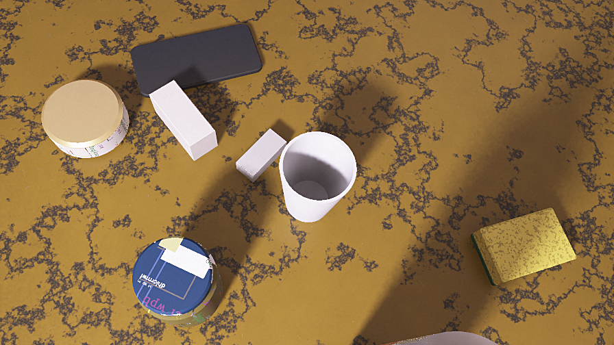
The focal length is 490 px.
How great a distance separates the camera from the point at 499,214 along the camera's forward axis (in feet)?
1.869

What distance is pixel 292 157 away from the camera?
1.617 feet

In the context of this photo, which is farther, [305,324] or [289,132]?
[289,132]

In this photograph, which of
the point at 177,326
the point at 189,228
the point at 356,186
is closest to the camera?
the point at 177,326

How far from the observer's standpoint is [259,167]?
0.542m

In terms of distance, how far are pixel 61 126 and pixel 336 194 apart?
11.82 inches

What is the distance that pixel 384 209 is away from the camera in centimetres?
55.9

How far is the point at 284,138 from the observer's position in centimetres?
58.0

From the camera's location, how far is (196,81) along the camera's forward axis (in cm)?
58.7

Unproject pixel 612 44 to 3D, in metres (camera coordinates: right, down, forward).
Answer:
(0.423, -0.177, 0.681)

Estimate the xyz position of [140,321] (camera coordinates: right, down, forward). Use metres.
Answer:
(-0.165, 0.148, 0.490)

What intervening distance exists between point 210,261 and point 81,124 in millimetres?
226

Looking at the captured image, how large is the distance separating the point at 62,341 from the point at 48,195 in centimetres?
15.4

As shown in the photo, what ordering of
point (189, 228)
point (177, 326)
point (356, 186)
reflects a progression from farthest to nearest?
point (356, 186) > point (189, 228) > point (177, 326)

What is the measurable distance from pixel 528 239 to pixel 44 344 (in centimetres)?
50.4

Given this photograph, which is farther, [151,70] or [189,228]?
[151,70]

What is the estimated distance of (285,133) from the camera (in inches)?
22.92

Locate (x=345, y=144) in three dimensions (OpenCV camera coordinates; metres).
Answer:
(0.037, -0.027, 0.473)

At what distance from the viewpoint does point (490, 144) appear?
60.4cm

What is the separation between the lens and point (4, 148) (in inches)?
21.36

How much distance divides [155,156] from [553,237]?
0.449m

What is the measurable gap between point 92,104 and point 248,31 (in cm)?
20.9
